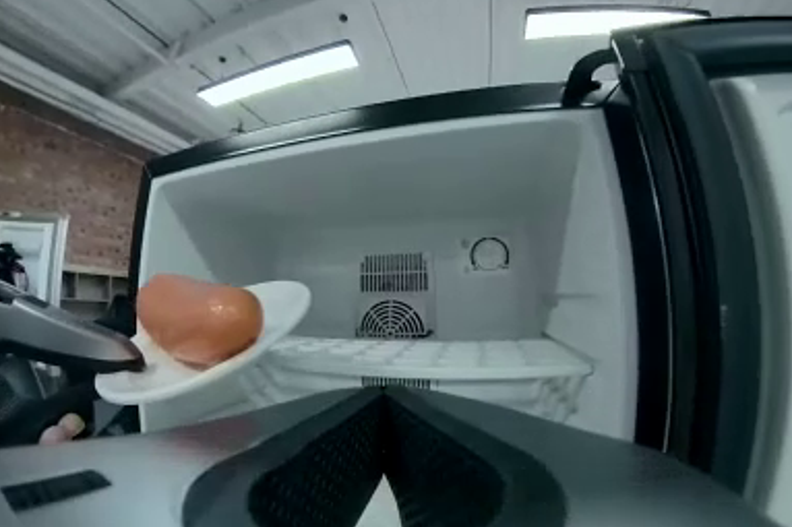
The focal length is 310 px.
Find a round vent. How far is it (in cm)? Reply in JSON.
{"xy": [387, 321], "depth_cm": 37.2}
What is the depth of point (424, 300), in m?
0.374
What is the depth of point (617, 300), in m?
0.148
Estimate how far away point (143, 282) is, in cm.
24.6
